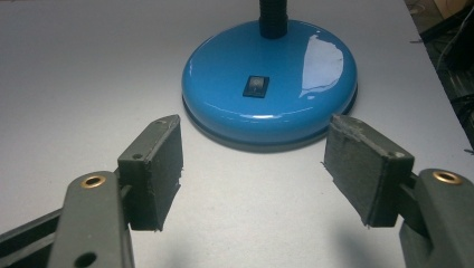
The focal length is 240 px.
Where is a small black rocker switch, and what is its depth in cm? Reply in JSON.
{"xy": [255, 86], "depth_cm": 17.1}
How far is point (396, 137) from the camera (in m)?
0.163
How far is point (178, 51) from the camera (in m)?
0.262
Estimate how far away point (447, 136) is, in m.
0.159
